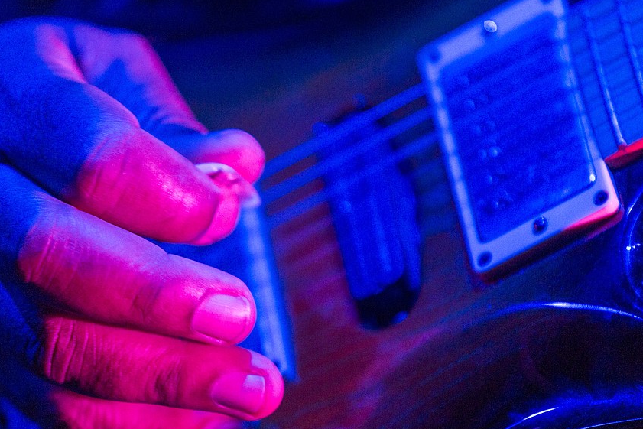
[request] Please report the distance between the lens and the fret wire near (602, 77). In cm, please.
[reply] Approximately 27 centimeters.
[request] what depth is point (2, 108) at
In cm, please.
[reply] Approximately 33 centimeters.
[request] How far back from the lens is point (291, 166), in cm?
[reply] Approximately 35 centimeters.
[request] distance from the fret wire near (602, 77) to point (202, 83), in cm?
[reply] Approximately 21 centimeters.
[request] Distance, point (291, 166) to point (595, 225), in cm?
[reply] Approximately 14 centimeters.
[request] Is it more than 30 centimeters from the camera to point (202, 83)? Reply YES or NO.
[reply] YES.
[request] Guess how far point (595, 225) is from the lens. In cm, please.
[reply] Approximately 27 centimeters.
